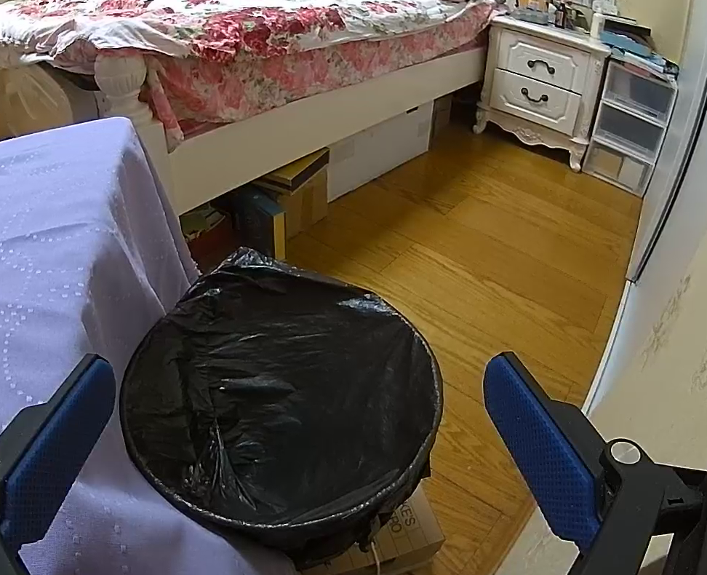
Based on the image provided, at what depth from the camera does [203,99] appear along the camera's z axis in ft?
2.521

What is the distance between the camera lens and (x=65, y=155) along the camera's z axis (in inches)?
14.78

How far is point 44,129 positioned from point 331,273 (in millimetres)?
1014

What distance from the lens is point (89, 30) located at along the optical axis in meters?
0.539

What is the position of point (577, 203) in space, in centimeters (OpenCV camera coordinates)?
(86.4, -29.3, 154.2)

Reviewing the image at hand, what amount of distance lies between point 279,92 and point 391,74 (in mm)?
481

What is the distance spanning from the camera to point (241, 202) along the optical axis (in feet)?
3.740

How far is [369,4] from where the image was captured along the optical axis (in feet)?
3.613

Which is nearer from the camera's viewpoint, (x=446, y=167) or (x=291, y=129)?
(x=291, y=129)

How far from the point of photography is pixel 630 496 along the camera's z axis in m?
0.061

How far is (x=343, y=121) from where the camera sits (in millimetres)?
1201

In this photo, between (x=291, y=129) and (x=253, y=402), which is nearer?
(x=253, y=402)

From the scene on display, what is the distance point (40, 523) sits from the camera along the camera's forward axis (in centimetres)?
6.2

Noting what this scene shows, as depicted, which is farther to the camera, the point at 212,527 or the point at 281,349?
the point at 281,349

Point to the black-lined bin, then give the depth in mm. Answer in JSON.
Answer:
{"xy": [281, 405], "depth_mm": 434}

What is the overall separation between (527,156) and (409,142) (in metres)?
0.585

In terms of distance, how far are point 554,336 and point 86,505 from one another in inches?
42.93

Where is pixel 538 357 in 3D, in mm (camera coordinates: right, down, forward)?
(443, 173, 1003)
